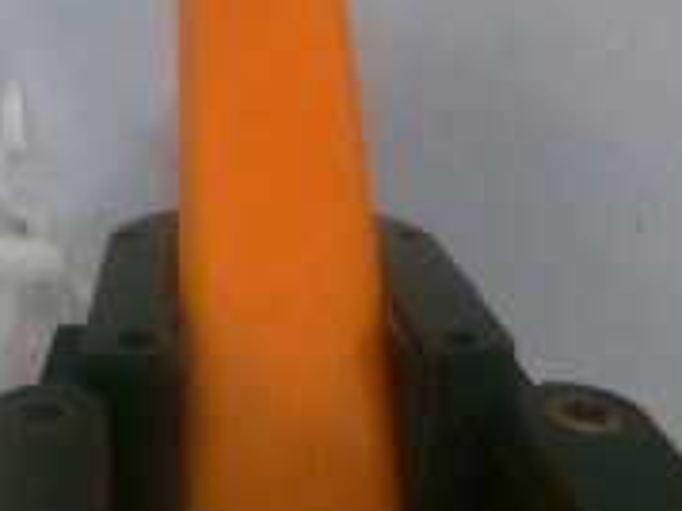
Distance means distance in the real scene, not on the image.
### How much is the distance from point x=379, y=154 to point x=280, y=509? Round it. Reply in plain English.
The Euclidean distance from point x=379, y=154 to point x=280, y=509 measures 11 cm.

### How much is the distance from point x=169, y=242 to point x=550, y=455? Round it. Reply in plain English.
The Euclidean distance from point x=169, y=242 to point x=550, y=455 measures 5 cm.

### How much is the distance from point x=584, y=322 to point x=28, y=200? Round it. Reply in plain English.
The Euclidean distance from point x=584, y=322 to point x=28, y=200 measures 11 cm.

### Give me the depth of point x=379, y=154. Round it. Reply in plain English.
The range from the camera to point x=379, y=154 is 17 cm.

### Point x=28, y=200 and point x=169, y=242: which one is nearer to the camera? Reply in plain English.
In the comparison between point x=28, y=200 and point x=169, y=242, the closer to the camera is point x=169, y=242.

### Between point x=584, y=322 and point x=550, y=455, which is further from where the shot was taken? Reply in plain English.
From the camera's viewpoint, the farther of point x=550, y=455 and point x=584, y=322 is point x=584, y=322.

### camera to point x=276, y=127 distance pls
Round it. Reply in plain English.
The depth of point x=276, y=127 is 9 cm.

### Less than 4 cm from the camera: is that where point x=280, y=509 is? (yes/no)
no

